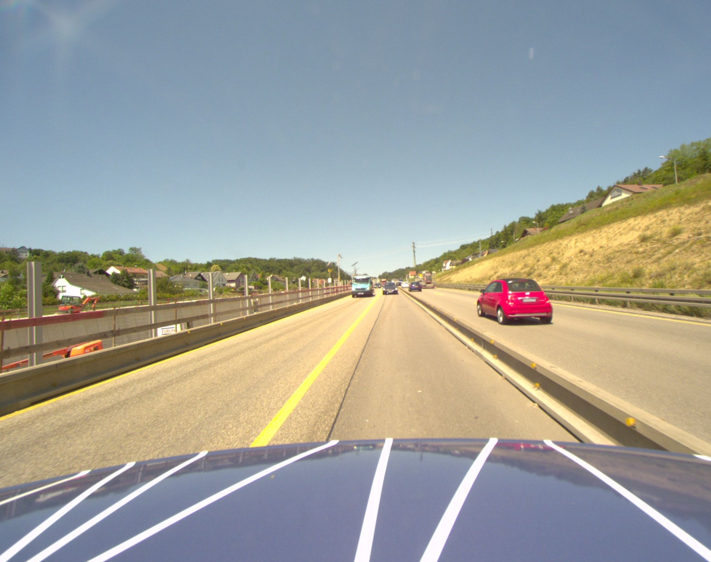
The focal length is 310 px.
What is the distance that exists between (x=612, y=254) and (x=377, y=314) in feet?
66.2

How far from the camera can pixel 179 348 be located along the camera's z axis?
7.96 metres

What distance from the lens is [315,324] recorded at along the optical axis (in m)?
13.0

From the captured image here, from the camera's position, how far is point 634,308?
11.4m

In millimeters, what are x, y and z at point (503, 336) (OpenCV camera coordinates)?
(4183, 1549, 8271)

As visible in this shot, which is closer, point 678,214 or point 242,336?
point 242,336

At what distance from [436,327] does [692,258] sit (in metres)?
15.8

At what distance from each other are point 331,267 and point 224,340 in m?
21.5

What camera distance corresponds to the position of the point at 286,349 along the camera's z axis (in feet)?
27.3

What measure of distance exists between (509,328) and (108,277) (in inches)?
4000

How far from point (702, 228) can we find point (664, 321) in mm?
13029

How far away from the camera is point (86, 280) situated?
80.1 m

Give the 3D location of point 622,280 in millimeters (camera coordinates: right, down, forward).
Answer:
(16242, -45, 16987)

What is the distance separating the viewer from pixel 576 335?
25.4 ft

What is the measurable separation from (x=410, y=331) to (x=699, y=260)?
53.5ft

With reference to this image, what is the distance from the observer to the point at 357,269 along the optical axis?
71922 millimetres

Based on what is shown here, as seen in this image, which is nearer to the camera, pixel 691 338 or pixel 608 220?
pixel 691 338

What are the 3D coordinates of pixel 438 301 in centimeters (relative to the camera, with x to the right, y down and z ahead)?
(622, 149, 2224)

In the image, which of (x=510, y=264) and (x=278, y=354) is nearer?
(x=278, y=354)

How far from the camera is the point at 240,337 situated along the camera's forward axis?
1054 cm

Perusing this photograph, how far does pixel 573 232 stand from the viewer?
1351 inches

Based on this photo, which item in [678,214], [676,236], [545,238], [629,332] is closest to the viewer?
[629,332]

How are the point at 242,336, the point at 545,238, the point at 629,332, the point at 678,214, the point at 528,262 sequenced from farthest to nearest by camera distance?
the point at 545,238
the point at 528,262
the point at 678,214
the point at 242,336
the point at 629,332
